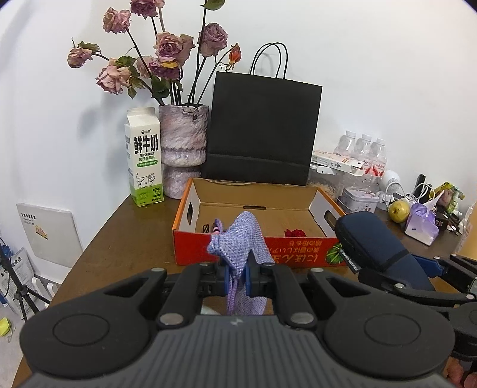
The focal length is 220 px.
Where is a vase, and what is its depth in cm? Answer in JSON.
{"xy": [182, 124], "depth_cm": 47.2}
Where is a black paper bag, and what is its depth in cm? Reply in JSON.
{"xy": [262, 126], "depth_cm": 49.4}
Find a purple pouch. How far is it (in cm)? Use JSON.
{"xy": [421, 226], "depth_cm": 45.5}
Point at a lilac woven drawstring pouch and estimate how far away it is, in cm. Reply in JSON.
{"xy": [232, 244], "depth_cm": 11.8}
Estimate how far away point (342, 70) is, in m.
0.520
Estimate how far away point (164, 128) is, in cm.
48.0
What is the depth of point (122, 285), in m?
0.075
